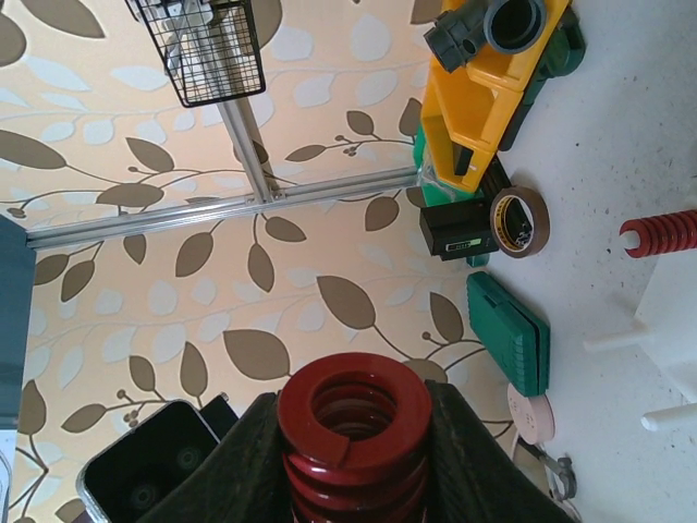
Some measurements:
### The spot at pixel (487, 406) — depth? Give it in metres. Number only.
0.779

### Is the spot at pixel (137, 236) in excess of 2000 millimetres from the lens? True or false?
False

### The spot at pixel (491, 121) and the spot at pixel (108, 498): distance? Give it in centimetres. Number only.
57.7

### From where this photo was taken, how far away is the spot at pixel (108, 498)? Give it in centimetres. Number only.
15.5

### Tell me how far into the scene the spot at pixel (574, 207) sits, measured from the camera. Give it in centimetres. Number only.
49.4

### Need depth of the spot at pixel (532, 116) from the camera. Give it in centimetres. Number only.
54.7

